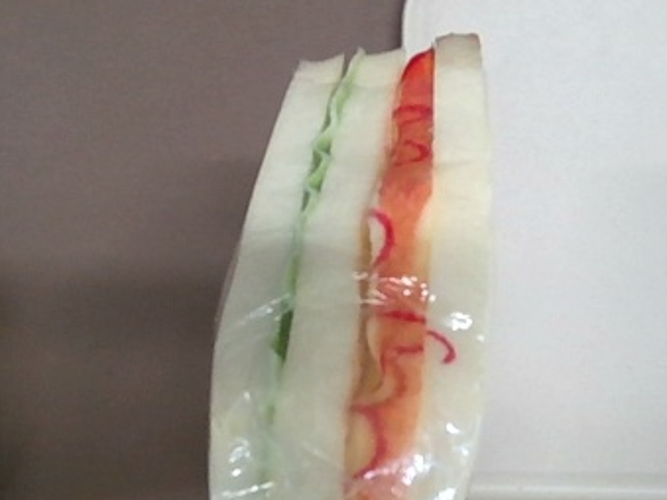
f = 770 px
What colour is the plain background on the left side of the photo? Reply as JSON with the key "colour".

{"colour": "greyish brown"}

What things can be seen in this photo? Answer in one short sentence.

There is a layered sandwich in clear plastic wrap, in front of a plain dark area and a plain pale area.

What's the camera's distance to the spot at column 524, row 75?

35.1 cm

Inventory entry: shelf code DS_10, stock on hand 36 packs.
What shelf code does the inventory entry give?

DS_10

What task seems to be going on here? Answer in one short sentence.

It looks like a packaged food item is being handled, but no gripper is in view, so the exact task is unclear.

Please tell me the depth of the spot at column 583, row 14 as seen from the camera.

34.5 cm

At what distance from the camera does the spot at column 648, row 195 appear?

35.1 cm

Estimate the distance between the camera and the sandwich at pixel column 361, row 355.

13.7 cm

